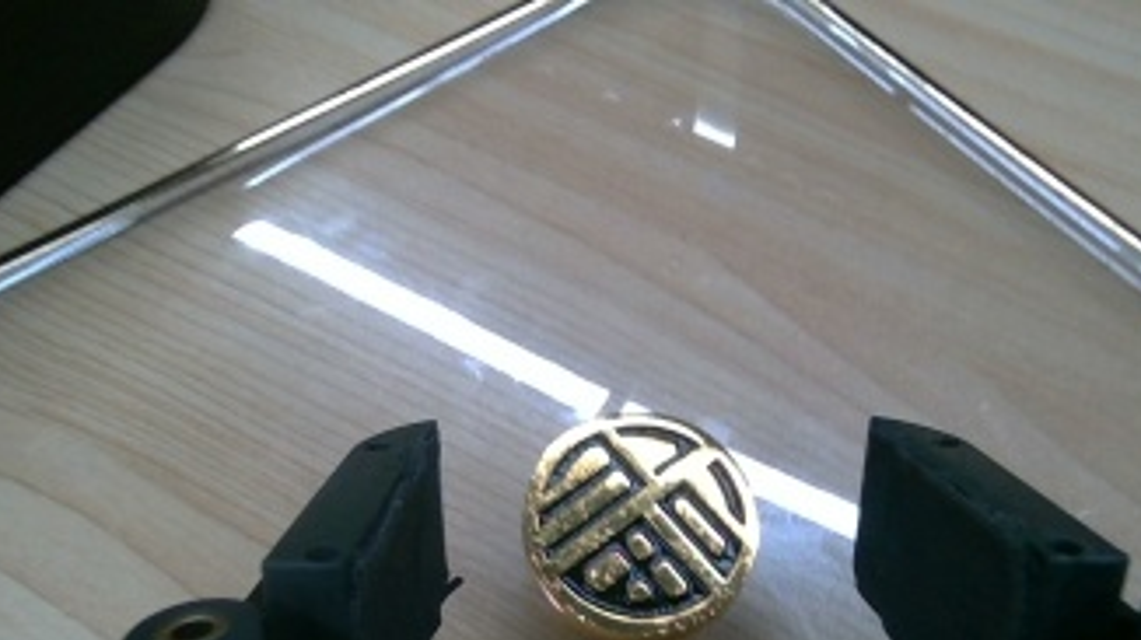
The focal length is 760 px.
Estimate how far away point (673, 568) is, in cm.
10.7
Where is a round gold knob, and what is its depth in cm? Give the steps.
Pixel: (642, 512)
Edge pixels: (526, 528), (757, 528)
Span in pixels = 757 - 526 = 231 px
True span ≈ 3.3 cm
Distance from the camera = focal length * true span / span in pixels = 760 * 3.3 / 231 = 10.9 cm
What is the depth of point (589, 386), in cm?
14.7
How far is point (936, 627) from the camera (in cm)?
8.2
